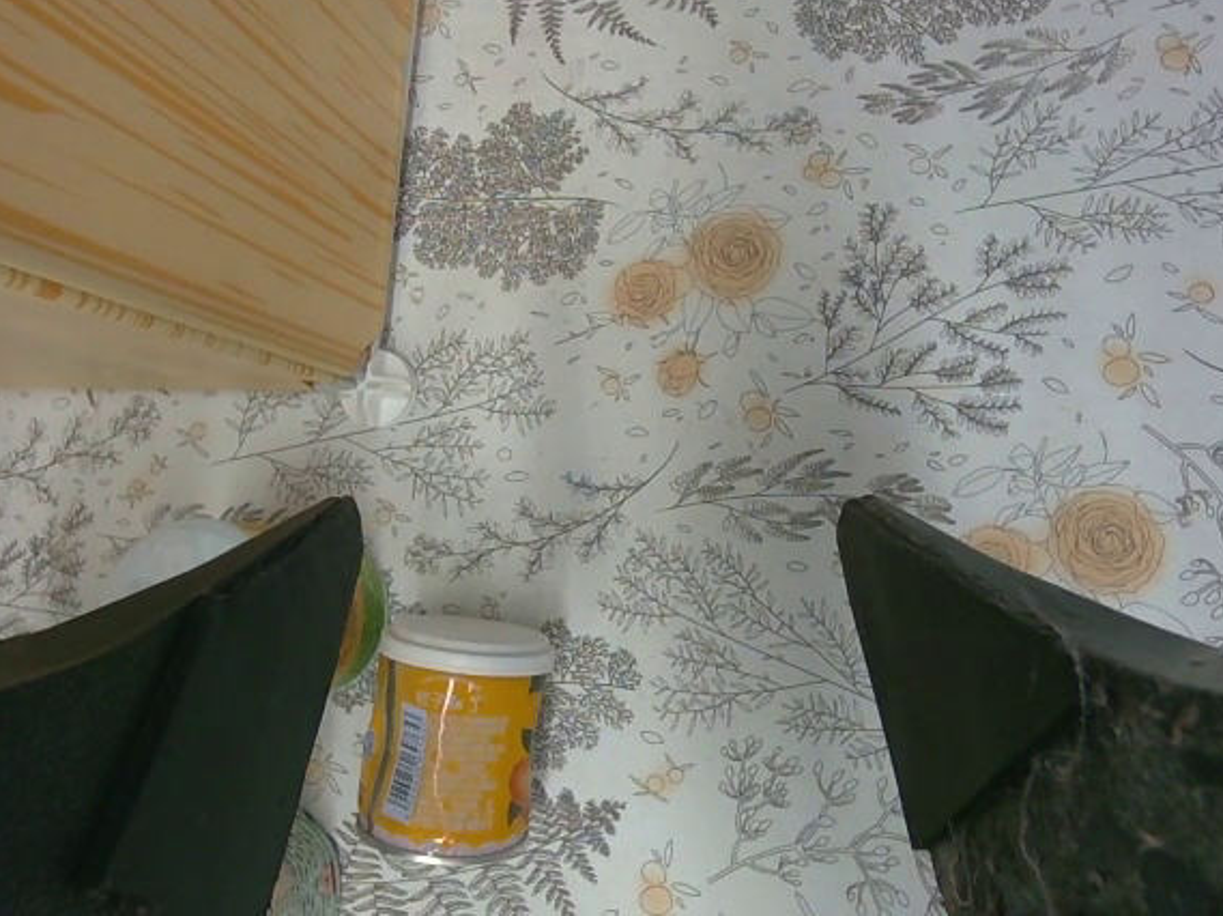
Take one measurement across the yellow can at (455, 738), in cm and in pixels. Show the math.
True span ≈ 5.9 cm
Edge pixels: (371, 725), (530, 750)
Span in the image = sqrt((530 - 371)^2 + (750 - 725)^2) = 161 px
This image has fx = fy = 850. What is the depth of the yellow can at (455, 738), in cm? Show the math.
Depth = focal length * true span / span in the image = 850 * 5.9 / 161 = 31.1 cm
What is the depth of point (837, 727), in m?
0.322
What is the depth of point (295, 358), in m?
0.317
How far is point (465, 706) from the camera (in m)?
0.290
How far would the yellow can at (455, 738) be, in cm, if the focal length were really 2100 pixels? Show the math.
Depth = focal length * true span / span in the image = 2100 * 5.9 / 161 = 77.0 cm
